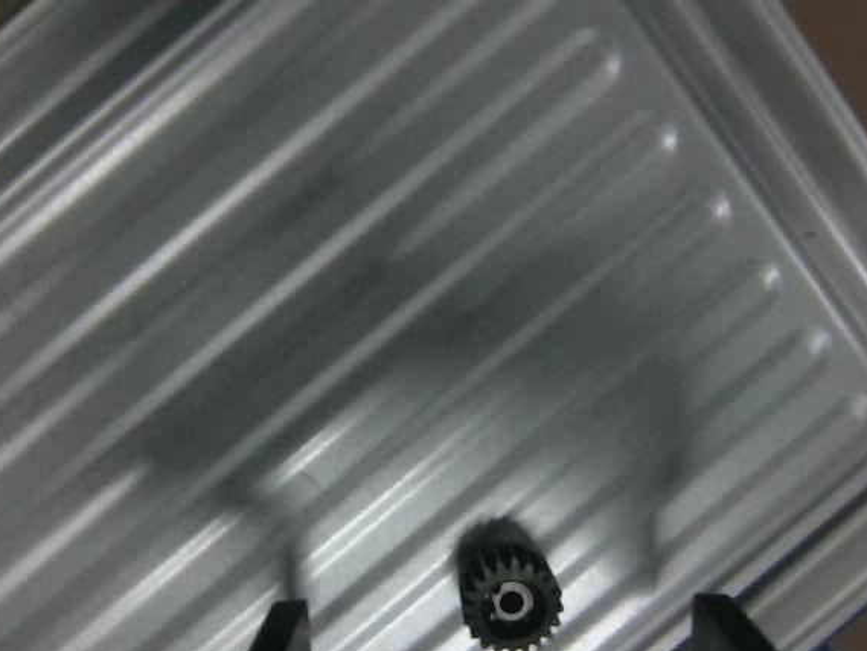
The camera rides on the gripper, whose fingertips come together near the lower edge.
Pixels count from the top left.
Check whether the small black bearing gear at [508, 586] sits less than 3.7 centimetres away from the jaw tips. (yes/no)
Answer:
Yes.
